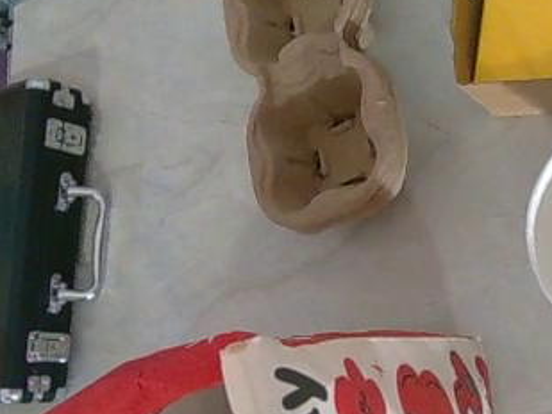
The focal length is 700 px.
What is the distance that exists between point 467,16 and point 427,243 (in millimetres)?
139

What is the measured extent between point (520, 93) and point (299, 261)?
7.85 inches

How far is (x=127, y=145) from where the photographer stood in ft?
2.172

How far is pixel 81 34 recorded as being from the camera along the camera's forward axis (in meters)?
0.741

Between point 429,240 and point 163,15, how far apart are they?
1.148ft

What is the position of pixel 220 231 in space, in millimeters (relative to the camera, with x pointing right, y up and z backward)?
(-44, -20, -570)

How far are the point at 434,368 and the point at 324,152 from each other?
21.4 cm

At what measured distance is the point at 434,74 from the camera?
47.1cm

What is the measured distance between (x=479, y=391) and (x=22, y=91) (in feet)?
1.622

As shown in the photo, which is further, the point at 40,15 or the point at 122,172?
the point at 40,15

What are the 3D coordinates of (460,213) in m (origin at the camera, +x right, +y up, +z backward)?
(0.116, -0.004, -0.441)

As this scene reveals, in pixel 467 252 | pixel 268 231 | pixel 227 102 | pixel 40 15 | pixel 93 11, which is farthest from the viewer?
pixel 40 15

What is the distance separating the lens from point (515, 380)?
0.398 meters

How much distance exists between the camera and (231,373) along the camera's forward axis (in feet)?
0.632

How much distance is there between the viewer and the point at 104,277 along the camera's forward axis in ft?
2.137

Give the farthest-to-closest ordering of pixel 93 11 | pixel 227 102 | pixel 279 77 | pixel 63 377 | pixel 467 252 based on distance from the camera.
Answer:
pixel 93 11
pixel 63 377
pixel 227 102
pixel 279 77
pixel 467 252

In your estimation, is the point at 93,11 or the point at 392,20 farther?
the point at 93,11

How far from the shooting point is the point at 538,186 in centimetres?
26.6

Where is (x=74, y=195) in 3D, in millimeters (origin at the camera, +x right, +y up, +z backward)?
(-186, 10, -662)

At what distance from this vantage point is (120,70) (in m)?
0.689

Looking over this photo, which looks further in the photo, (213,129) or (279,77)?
(213,129)

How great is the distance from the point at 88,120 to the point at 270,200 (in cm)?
29.9

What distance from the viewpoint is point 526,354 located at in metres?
0.397
